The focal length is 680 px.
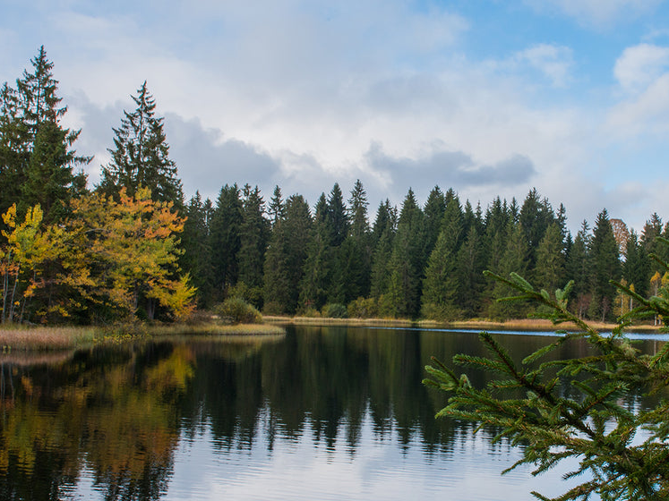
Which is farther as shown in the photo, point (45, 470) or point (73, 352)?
point (73, 352)

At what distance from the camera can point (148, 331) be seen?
46638 millimetres

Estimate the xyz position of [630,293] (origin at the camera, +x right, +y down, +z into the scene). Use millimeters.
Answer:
(1238, 180, 2734)

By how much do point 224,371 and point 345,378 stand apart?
5.24 metres

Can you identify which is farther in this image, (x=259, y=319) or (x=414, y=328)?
(x=414, y=328)

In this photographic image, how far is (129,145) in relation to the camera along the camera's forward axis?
51679 millimetres

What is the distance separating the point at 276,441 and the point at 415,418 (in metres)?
5.11

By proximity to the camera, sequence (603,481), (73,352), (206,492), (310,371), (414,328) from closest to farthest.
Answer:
(603,481)
(206,492)
(310,371)
(73,352)
(414,328)

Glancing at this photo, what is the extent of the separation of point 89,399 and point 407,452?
10661 millimetres

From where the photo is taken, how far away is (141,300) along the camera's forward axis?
48.9 meters

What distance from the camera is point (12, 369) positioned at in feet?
91.2

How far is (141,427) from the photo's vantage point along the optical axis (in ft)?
57.3

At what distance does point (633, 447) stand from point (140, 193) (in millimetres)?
44441

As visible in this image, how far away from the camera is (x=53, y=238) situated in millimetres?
39902

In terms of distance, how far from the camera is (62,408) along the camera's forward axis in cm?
1948

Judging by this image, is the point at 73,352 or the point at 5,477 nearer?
the point at 5,477

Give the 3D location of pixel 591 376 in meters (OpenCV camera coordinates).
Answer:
(1.13, 0.55, 2.86)

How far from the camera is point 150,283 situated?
46.2m

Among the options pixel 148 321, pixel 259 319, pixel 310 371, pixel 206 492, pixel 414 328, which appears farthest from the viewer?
pixel 414 328

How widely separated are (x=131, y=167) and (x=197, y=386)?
30.0 meters

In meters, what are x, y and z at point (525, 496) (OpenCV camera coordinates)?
(3.55, 4.57, 12.06)

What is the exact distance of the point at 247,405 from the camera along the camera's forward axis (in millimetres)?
21186

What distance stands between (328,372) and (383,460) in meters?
15.6
